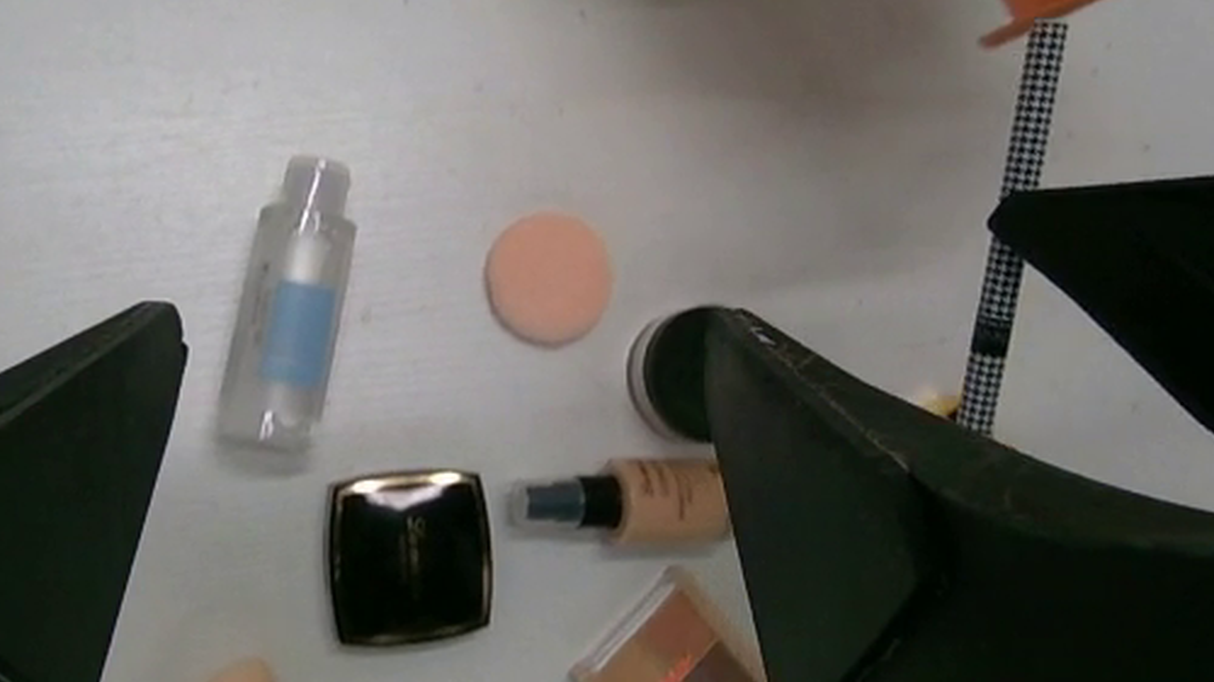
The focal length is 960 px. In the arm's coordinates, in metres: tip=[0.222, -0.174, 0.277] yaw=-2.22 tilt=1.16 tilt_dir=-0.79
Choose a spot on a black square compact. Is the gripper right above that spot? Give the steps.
Black square compact: pixel (411, 527)
Going straight down, the gripper lands at: (276, 410)
Gap right in the image ≈ 0.058 m
Gap up in the image ≈ -0.044 m
Image right, in the arm's axes = (cos(yaw), sin(yaw)) = (cos(-2.22), sin(-2.22)) = (-0.605, -0.797)
Image up, in the arm's axes = (-sin(yaw), cos(yaw)) = (0.797, -0.605)
Move = gap right × image right + gap up × image up = 0.058 × (-0.605, -0.797) + (-0.044) × (0.797, -0.605) = (-0.070, -0.020) m
Target = tip + move = (0.222, -0.174) + (-0.070, -0.020) = (0.152, -0.194) m
Length of the move = √((-0.070)² + (-0.020)²) = 0.073 m
Lined up (within 0.02 m)? 0.073 ≥ 0.02, so no
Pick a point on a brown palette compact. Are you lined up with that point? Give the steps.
Brown palette compact: pixel (671, 678)
Going straight down, the gripper lands at: (276, 410)
Gap right in the image ≈ 0.176 m
Gap up in the image ≈ -0.108 m
Image right, in the arm's axes = (cos(yaw), sin(yaw)) = (cos(-2.22), sin(-2.22)) = (-0.605, -0.797)
Image up, in the arm's axes = (-sin(yaw), cos(yaw)) = (0.797, -0.605)
Move = gap right × image right + gap up × image up = 0.176 × (-0.605, -0.797) + (-0.108) × (0.797, -0.605) = (-0.193, -0.075) m
Target = tip + move = (0.222, -0.174) + (-0.193, -0.075) = (0.029, -0.249) m
Length of the move = √((-0.193)² + (-0.075)²) = 0.207 m
Lined up (within 0.02 m)? 0.207 ≥ 0.02, so no
